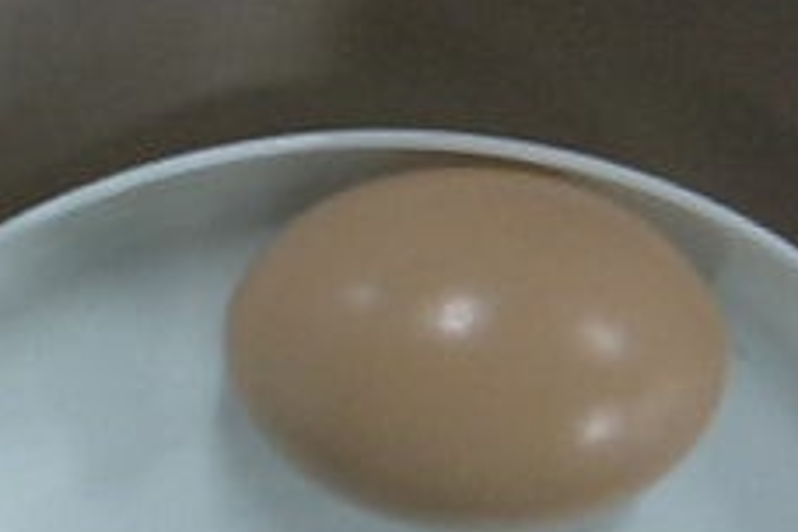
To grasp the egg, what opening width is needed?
Approx. 56 mm
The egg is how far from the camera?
Approx. 175 mm
